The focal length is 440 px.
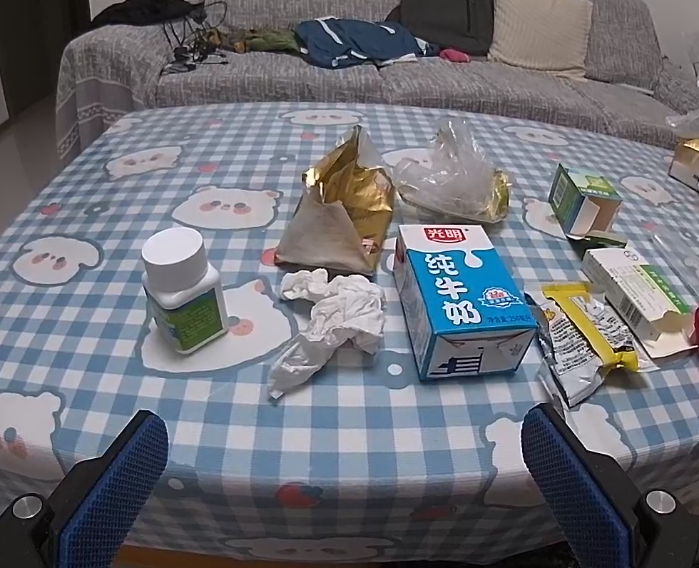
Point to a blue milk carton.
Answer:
(457, 300)

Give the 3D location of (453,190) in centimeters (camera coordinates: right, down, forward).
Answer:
(8.9, -8.0, 36.1)

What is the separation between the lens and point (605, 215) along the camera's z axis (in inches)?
14.52

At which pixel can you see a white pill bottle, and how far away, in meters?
(182, 290), 0.236 meters

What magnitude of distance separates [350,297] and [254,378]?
0.07m

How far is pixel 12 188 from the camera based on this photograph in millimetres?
1662

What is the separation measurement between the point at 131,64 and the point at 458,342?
114.9 cm

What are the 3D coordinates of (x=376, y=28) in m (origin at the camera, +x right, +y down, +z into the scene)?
(0.093, -0.844, 1.277)

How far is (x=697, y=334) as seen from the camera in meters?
0.27

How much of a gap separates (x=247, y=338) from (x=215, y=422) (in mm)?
65

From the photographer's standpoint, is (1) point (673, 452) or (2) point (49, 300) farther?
(2) point (49, 300)

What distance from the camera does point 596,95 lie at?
1.20 meters

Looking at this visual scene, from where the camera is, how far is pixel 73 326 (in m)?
0.27

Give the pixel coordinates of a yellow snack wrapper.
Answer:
(590,337)

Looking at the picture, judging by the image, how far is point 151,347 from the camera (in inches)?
10.43

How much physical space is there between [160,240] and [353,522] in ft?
0.66

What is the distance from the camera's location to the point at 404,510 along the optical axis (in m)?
0.22

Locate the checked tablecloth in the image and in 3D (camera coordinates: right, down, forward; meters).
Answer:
(76, 325), at (-0.198, 0.029, 0.274)

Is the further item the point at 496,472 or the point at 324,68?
the point at 324,68

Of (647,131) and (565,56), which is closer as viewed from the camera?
(647,131)

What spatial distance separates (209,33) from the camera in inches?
51.57
